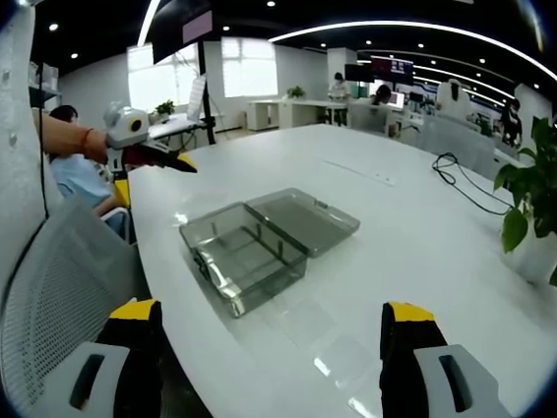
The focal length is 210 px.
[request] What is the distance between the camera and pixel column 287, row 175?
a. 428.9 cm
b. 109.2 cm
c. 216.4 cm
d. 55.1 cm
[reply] d. 55.1 cm
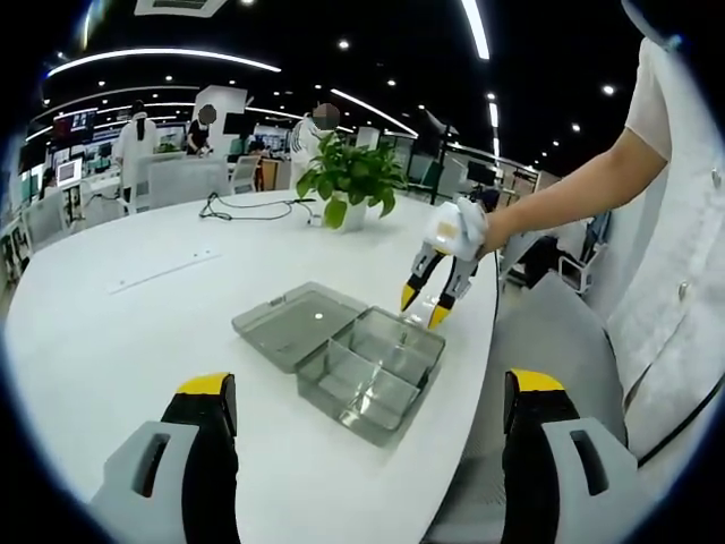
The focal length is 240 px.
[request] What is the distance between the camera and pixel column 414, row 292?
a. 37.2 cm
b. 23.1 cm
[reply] a. 37.2 cm
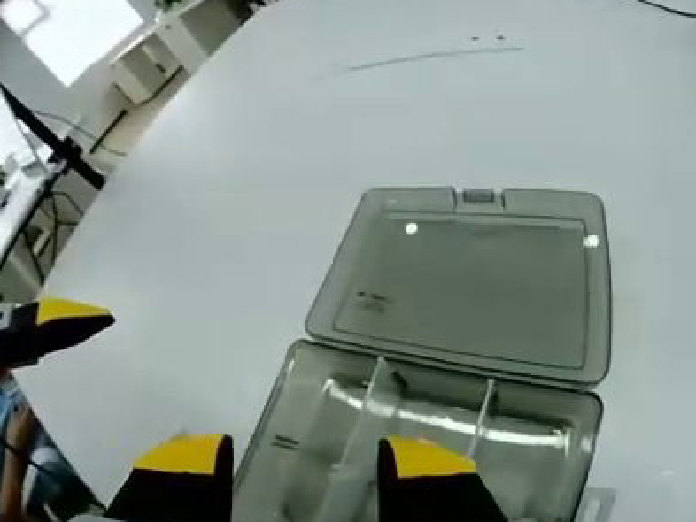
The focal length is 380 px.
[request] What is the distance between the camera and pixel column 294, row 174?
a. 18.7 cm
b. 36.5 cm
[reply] b. 36.5 cm
